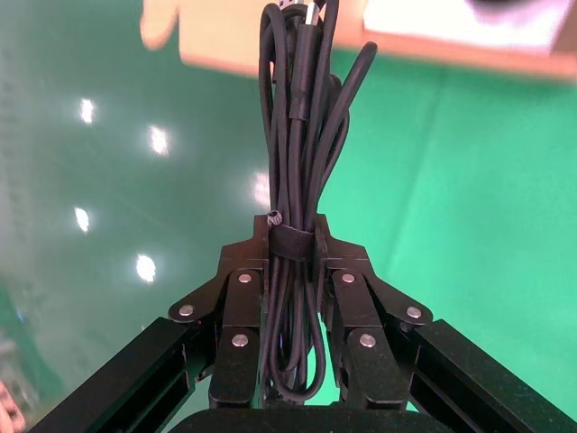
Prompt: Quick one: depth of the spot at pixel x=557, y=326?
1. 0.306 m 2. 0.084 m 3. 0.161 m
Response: 1

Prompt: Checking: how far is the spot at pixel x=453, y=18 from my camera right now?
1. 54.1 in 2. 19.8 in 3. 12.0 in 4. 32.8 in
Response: 3

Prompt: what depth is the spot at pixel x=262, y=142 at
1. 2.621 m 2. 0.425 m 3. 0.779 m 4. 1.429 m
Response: 2

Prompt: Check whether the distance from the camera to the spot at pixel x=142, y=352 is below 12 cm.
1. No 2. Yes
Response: 2

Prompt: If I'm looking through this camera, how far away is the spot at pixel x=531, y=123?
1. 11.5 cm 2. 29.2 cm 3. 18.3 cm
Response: 2

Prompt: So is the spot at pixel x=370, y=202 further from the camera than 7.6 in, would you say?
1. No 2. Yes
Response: 2

